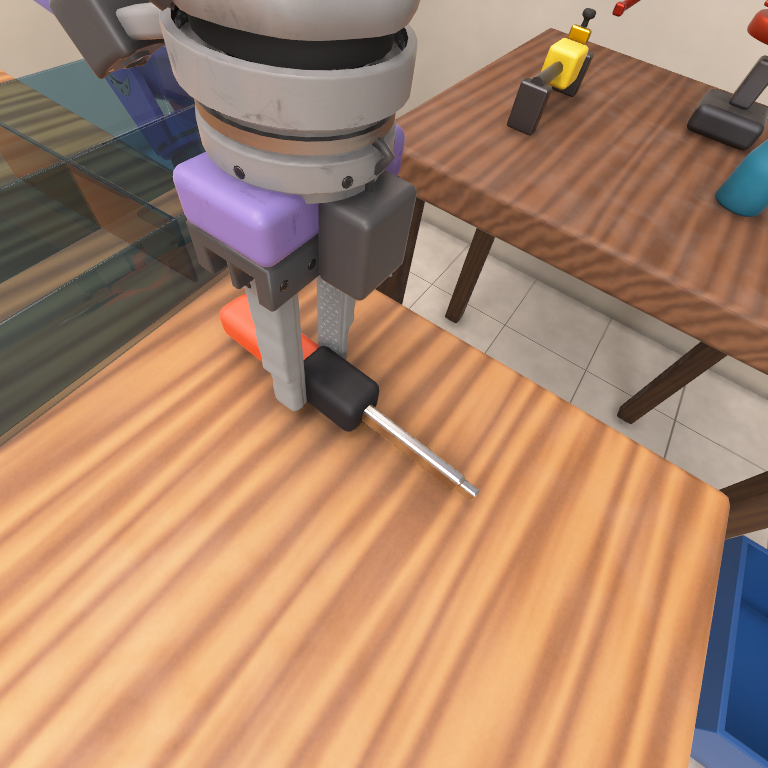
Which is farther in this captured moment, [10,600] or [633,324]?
[633,324]

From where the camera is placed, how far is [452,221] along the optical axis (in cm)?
158.3

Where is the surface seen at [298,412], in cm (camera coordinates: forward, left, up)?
(26.2, 5.6, -1.9)

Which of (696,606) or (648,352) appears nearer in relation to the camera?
(696,606)

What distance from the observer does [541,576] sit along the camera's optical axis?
225mm

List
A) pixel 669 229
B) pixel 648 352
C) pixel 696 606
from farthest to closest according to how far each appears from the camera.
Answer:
pixel 648 352 → pixel 669 229 → pixel 696 606

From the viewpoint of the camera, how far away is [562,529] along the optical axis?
0.241 meters

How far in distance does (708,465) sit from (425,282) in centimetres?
104.6

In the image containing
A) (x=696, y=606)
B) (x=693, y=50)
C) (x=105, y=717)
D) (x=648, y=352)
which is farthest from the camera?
(x=648, y=352)

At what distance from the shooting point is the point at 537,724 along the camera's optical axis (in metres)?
0.189

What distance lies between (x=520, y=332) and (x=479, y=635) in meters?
1.284

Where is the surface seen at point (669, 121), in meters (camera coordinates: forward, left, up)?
(0.591, -0.421, 0.387)

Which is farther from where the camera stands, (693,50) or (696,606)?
(693,50)

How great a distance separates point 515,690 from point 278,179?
0.795 feet

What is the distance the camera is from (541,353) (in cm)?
133.9

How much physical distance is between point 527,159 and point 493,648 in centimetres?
50.2

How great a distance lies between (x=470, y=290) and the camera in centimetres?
123.6

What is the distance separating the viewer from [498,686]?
19.5 cm

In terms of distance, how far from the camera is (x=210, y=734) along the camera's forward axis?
0.174 m

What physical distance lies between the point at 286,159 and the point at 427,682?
22.7 centimetres

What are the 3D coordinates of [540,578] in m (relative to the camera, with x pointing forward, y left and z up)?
(0.225, -0.088, -0.109)

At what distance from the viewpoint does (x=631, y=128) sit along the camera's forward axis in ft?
1.845

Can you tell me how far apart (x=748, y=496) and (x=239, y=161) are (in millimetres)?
709
